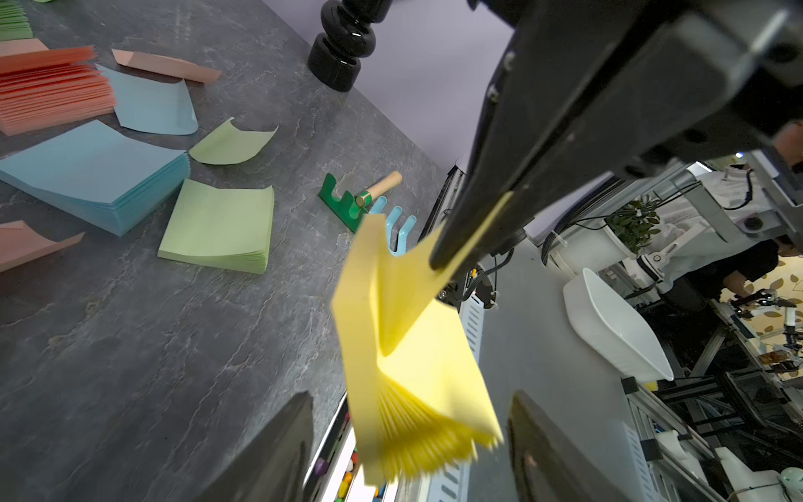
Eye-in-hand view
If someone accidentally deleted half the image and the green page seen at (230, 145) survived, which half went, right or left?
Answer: right
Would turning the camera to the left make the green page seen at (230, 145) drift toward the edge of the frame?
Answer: no
